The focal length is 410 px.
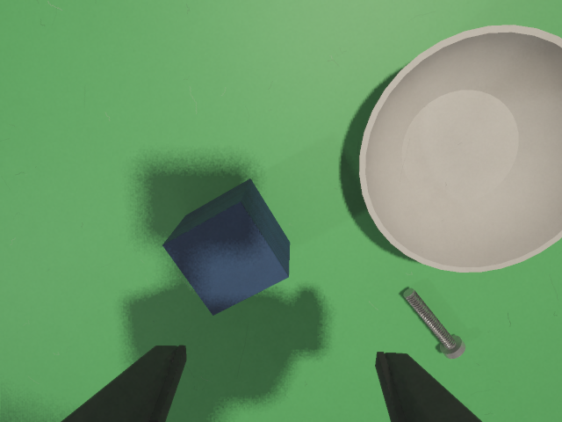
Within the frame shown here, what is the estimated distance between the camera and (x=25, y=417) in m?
0.306

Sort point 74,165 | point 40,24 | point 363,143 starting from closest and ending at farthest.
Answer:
point 363,143, point 40,24, point 74,165

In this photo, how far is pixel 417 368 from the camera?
0.119 meters

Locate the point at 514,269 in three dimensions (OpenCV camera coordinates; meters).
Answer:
(0.146, 0.037, 0.255)

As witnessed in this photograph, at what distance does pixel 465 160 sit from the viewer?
230 mm

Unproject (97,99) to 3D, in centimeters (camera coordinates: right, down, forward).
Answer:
(-10.4, -6.3, 23.0)

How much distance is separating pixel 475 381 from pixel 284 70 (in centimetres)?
24.4

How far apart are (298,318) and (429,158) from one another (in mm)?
131

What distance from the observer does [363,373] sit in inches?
11.15

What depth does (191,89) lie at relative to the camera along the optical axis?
0.227 meters

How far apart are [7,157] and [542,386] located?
379mm

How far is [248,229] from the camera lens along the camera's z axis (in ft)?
0.662

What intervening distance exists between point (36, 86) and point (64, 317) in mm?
151

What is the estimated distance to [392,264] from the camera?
0.256 metres

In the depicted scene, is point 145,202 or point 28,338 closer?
point 145,202

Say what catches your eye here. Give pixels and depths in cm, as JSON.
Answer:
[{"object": "bowl", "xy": [470, 150], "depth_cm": 22.9}, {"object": "bolt", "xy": [446, 339], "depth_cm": 25.9}, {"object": "block", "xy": [230, 248], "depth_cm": 20.5}]

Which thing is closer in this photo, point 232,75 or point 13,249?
point 232,75

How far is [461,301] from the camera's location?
26.3 cm
